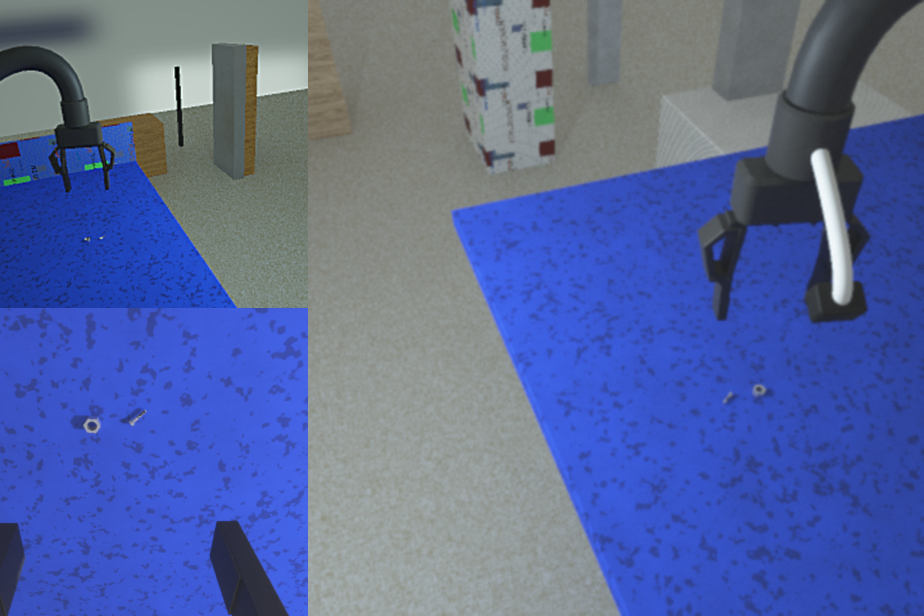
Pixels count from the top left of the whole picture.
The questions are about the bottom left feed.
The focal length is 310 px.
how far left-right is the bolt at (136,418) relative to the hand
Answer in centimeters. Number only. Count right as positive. 1.7
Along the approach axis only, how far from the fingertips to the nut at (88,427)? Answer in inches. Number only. 5.6
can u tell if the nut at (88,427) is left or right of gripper left
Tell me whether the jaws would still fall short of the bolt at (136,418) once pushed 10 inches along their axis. No
